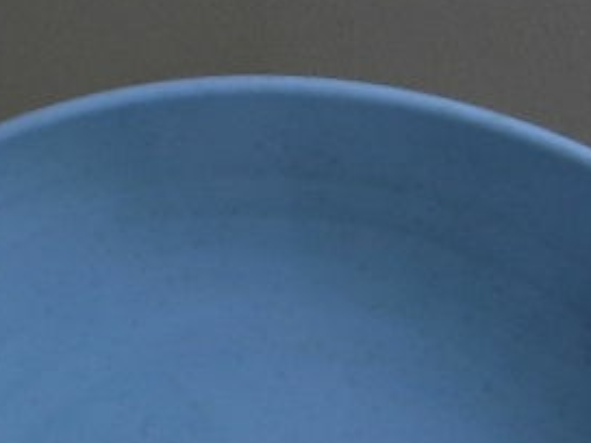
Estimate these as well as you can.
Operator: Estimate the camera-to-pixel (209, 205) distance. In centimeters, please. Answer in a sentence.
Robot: Pixel (209, 205) has a depth from the camera of 16.7 cm.
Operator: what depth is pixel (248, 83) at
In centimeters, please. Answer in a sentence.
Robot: The z-distance from the camera to pixel (248, 83) is 14.8 cm.
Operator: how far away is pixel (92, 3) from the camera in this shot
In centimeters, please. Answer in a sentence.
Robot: Seen from the camera, pixel (92, 3) lies at a depth of 18.0 cm.
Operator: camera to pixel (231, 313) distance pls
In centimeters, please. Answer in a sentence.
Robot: The estimated depth of pixel (231, 313) from the camera is 17.5 cm.
